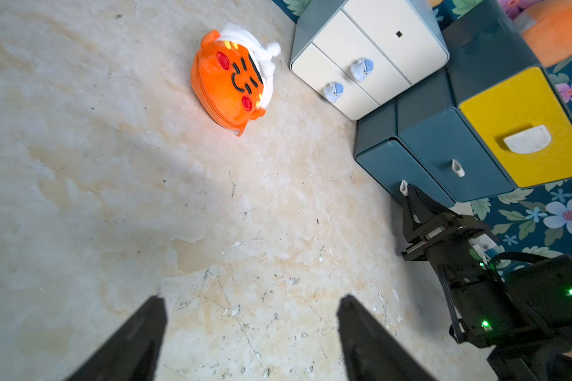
To line the gripper up with the drawer at x=341, y=40, it should move 125 mm right and 102 mm up.
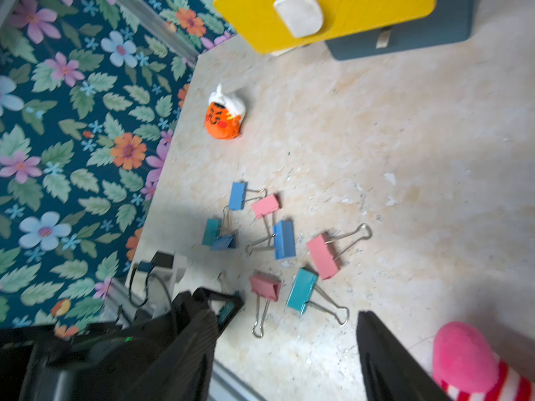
To line the gripper up with the pink-and-red striped plush toy at x=471, y=373, it should move 126 mm right and 80 mm down.
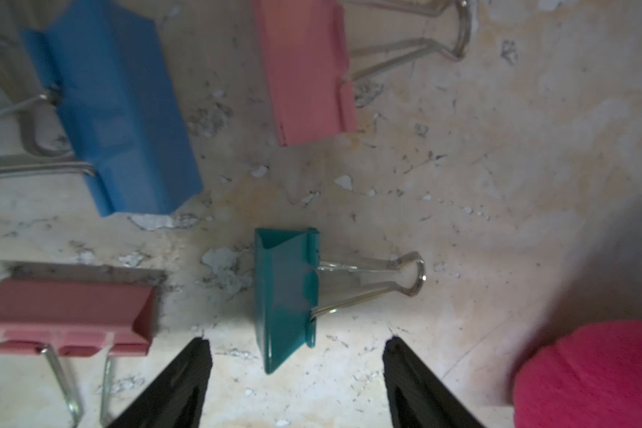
To line the gripper up with the small teal fold-back binder clip at x=288, y=263, it should move 5 mm left and 28 mm up.
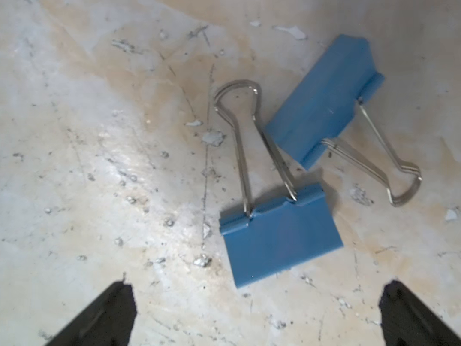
To line the gripper up with the blue binder clip at x=342, y=81, it should move 32 mm right and 52 mm up.
